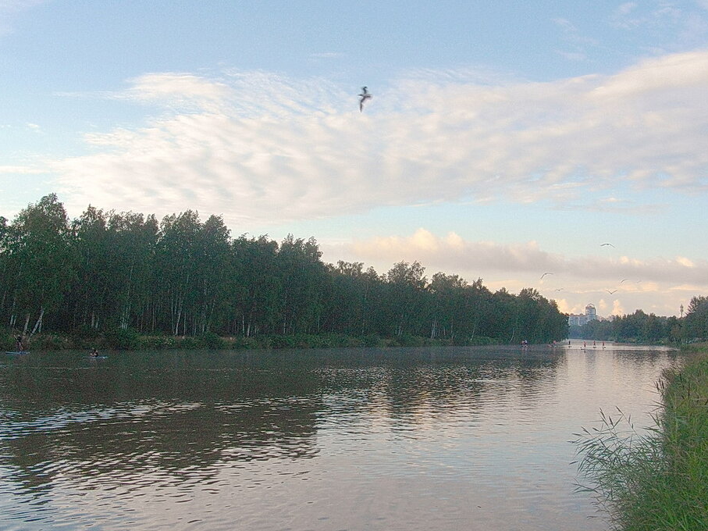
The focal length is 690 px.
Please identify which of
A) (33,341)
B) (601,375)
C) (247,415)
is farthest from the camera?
(33,341)

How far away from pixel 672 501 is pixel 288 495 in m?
8.44

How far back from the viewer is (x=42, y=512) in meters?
13.9

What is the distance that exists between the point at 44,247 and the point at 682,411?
236 feet

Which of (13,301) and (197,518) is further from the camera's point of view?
(13,301)

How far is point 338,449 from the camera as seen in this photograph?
69.0ft

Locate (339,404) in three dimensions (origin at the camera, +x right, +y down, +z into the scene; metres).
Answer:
(-0.69, 6.59, 32.59)

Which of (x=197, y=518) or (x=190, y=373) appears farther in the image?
(x=190, y=373)

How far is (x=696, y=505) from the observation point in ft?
31.1

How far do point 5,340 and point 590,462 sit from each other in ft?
209

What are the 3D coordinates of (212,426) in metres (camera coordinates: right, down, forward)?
(-5.04, 5.77, 24.79)

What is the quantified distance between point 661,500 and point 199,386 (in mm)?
32304

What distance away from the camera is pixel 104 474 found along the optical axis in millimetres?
17087

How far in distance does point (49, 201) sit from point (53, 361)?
2989cm

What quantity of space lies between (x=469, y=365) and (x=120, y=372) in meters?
36.1

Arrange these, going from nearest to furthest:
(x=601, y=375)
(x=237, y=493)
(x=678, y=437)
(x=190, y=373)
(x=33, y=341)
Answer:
(x=678, y=437), (x=237, y=493), (x=190, y=373), (x=601, y=375), (x=33, y=341)

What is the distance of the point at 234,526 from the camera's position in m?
13.2

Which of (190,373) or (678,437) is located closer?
(678,437)

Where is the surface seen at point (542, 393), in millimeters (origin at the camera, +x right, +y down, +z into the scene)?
(11230, 7596, 40694)

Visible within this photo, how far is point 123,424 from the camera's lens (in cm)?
2499

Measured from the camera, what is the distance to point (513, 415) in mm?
29567

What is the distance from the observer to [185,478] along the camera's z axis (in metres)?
16.9

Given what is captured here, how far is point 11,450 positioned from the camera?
19.8m
